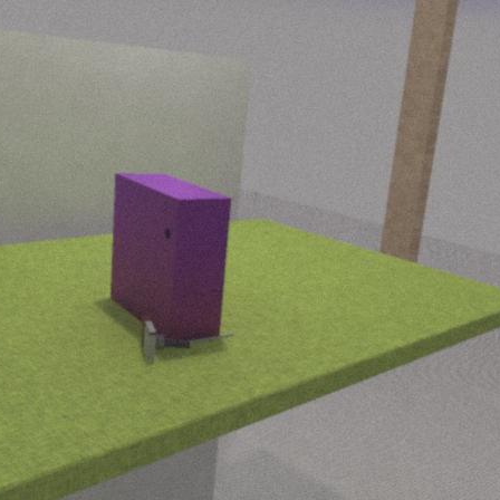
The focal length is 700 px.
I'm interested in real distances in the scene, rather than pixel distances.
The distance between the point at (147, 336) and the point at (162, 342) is 0.033 m.
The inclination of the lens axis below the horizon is 14 deg.
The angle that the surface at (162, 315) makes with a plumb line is 0 deg.
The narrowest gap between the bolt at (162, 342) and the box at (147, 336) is 0.006 m.
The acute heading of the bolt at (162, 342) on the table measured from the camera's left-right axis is 2 deg.
